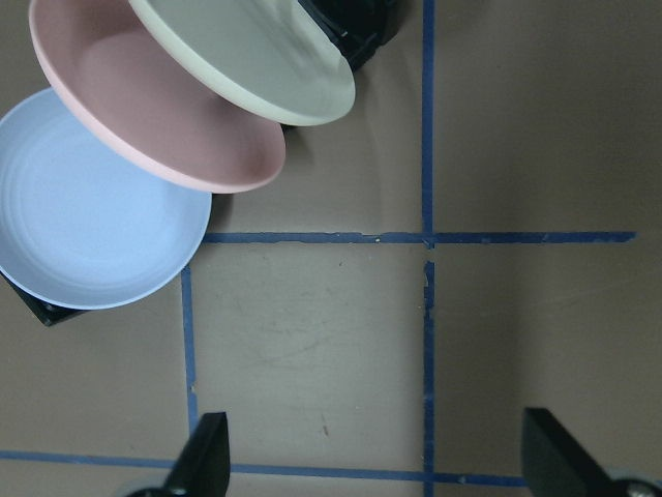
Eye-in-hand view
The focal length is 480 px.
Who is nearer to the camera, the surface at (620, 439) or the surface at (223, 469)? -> the surface at (223, 469)
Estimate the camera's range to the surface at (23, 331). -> 51.2 cm
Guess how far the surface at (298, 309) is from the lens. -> 47.6 cm
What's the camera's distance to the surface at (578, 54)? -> 42.4 cm
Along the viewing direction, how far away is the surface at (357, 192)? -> 45.8 cm
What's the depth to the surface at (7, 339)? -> 51.4 cm
